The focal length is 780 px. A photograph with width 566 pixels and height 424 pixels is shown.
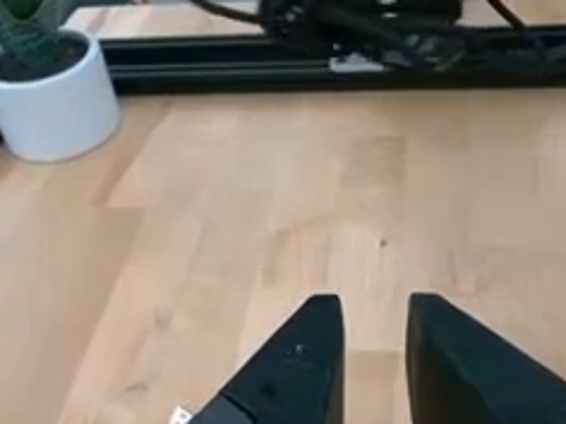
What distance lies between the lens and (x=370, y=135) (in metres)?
0.628

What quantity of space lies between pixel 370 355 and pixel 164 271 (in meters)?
0.159

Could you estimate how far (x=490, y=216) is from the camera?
537 mm

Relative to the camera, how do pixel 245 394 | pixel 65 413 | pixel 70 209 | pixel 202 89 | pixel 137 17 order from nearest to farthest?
1. pixel 245 394
2. pixel 65 413
3. pixel 70 209
4. pixel 202 89
5. pixel 137 17

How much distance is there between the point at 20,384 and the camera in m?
0.476

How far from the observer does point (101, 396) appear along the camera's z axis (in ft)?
1.509

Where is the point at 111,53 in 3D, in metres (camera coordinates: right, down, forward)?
(-0.165, -0.153, 0.752)

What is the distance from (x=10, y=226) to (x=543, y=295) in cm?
38.7

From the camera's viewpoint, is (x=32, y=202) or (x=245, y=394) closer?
(x=245, y=394)

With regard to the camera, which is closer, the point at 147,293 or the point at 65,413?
the point at 65,413

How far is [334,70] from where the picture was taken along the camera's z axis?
678mm

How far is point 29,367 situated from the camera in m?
0.485

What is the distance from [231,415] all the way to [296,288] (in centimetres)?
43.7

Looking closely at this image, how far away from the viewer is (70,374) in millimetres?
476

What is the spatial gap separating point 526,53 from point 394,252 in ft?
0.814

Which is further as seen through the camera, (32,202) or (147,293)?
(32,202)

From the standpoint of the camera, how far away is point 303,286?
1.669 ft

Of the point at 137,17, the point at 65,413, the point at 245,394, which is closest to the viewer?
the point at 245,394

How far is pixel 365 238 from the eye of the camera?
536mm

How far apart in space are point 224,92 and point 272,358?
63.2 centimetres

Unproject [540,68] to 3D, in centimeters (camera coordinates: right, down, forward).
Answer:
(21.7, -12.1, 64.6)

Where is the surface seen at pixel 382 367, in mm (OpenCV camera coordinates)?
(58, 91, 451)

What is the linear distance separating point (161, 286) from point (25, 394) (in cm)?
11.0
